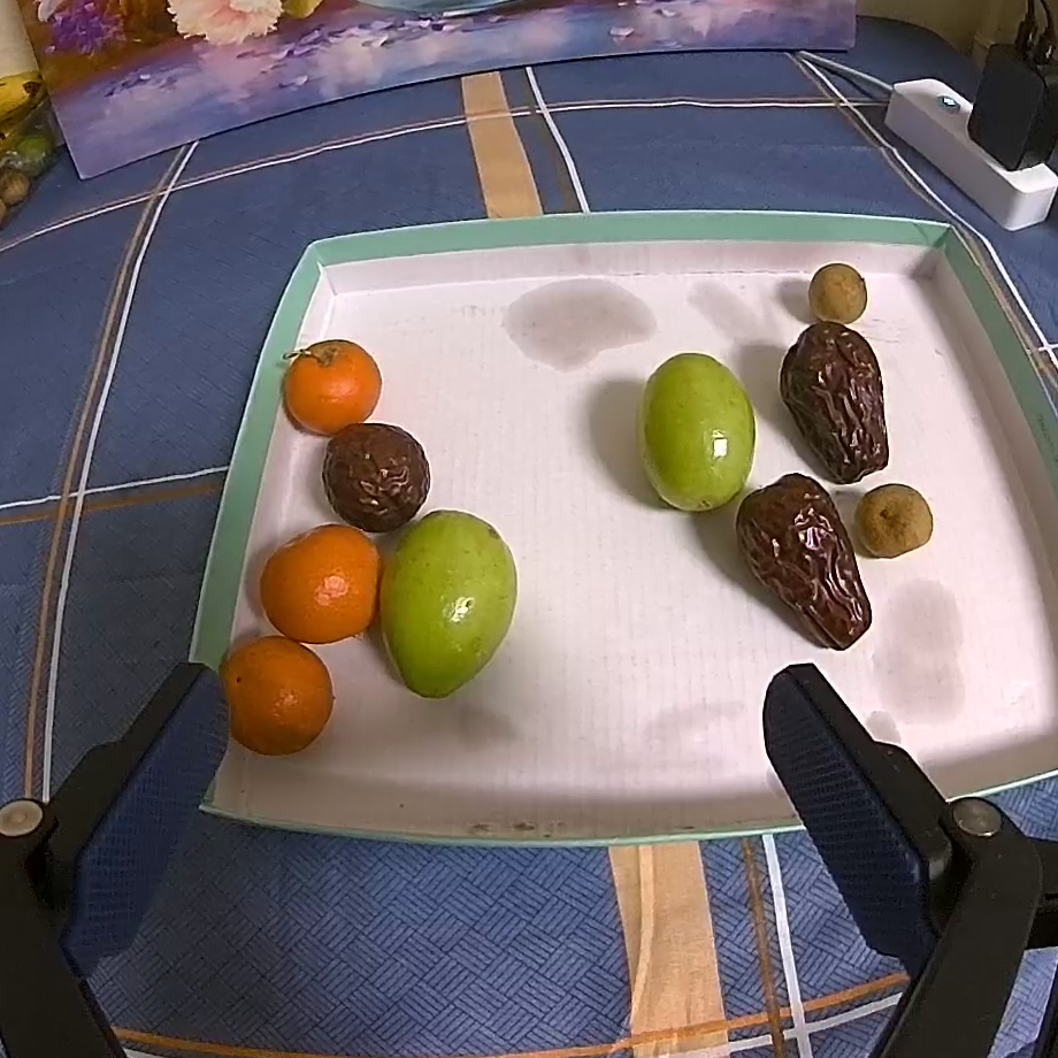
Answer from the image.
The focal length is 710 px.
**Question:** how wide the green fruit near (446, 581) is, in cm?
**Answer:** 3.8 centimetres

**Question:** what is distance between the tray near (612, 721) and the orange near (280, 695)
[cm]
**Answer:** 9.6 centimetres

